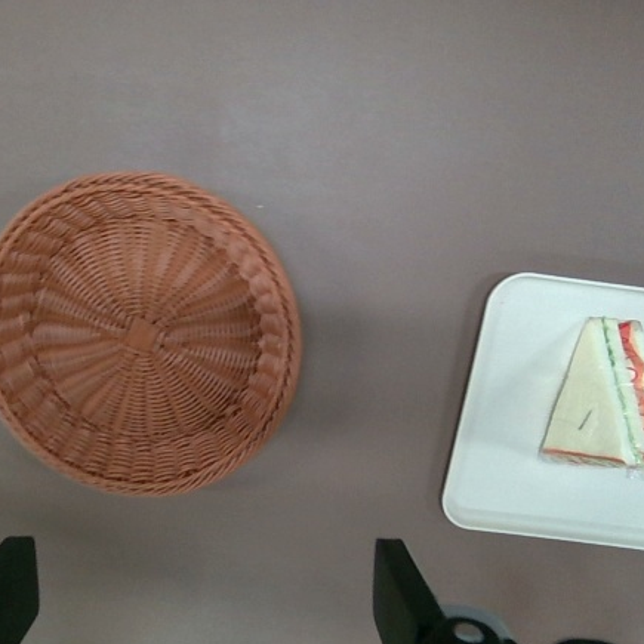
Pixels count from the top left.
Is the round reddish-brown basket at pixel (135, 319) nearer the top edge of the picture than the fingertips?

Yes.

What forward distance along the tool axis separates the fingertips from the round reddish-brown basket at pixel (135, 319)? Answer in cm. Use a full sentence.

Measured along the approach axis, the fingertips are short of the round reddish-brown basket by 38.9 cm.

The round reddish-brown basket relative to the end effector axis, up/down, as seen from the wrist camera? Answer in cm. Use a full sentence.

In the wrist camera image, the vertical offset of the round reddish-brown basket from the gripper's pointing line is 3.0 cm up.

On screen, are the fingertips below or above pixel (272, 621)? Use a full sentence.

The fingertips appear above pixel (272, 621) in the photo.

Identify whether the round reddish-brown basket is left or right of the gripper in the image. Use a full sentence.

To grasp the round reddish-brown basket, the jaws have to slide left.

